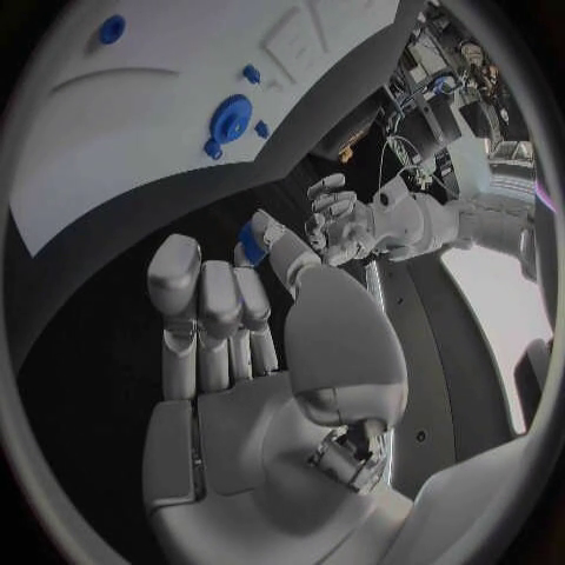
What distance separates pixel (x=412, y=352) from the camera, in feet? Number only. Answer: 5.4
what is distance between pixel (x=323, y=115) and pixel (x=405, y=310)
[feet] Number only. Answer: 8.2
What's the distance from my viewpoint to pixel (x=217, y=177), in feet? Number only. Answer: 0.9
Pixel (x=397, y=285) and pixel (x=323, y=115): which is further from the camera? Answer: pixel (x=397, y=285)
What's the camera depth reading for pixel (x=204, y=148), in feet? Number only. Answer: 0.6
Tell me how far into the scene pixel (x=405, y=310) sits, measured from the camera. [feet] Number only. Answer: 6.3
Range to pixel (x=410, y=323), in feet? Number only. Answer: 6.0
Straight-line distance, pixel (x=410, y=323) to pixel (x=217, y=177), in feet? Number only. Answer: 8.7
